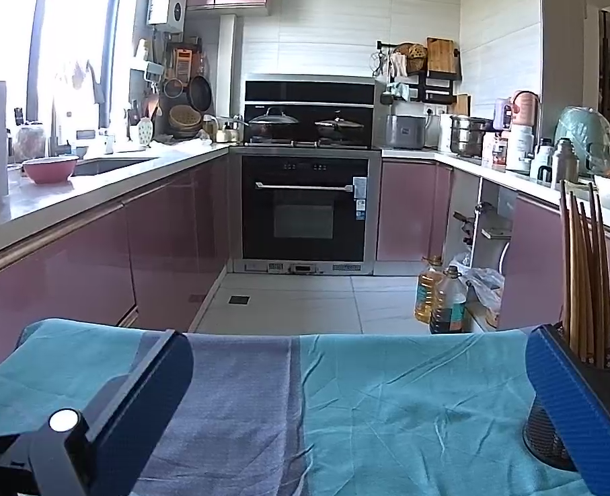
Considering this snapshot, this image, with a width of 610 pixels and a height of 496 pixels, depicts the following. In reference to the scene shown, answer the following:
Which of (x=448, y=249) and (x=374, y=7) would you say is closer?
(x=448, y=249)

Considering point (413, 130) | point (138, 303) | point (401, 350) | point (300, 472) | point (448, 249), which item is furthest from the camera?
point (413, 130)

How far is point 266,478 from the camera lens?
0.852 ft

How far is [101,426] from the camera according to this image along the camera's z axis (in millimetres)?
72

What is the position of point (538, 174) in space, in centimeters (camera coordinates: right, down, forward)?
(82.1, -25.2, 128.5)

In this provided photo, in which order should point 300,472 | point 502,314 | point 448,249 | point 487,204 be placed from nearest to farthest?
1. point 300,472
2. point 502,314
3. point 487,204
4. point 448,249

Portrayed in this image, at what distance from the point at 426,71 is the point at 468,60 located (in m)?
0.310

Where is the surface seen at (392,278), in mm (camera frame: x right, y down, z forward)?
(535, 189, 2515)

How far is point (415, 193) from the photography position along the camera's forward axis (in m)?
2.388

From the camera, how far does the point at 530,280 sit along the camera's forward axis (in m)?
1.241

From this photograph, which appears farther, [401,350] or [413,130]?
[413,130]

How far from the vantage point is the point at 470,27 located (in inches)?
92.99

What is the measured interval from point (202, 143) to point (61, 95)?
3.715 ft

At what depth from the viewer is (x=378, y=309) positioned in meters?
2.132

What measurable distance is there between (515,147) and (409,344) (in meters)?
1.626

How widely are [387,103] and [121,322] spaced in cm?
232.7

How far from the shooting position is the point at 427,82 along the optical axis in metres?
2.666

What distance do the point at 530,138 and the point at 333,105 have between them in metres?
1.349

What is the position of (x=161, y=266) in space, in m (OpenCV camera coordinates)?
(-0.505, 0.069, 1.393)

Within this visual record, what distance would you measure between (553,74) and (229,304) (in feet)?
6.502

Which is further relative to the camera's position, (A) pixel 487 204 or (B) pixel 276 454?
(A) pixel 487 204

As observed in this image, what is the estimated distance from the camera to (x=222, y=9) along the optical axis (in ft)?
7.866

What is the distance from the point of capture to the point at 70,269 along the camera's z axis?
0.790 m
